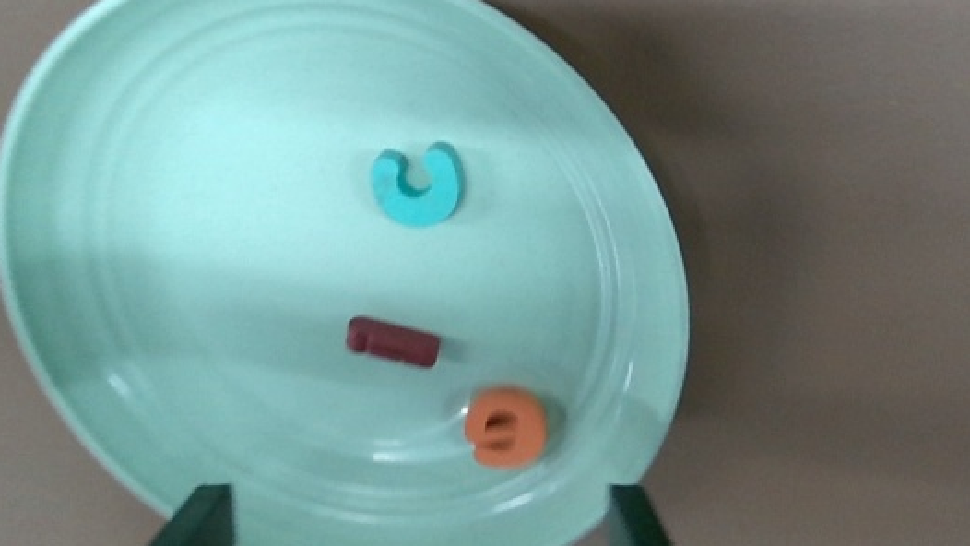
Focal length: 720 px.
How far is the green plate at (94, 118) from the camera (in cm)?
19.0
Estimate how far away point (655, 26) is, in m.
0.18
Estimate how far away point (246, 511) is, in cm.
24.0
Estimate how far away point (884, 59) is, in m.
0.17
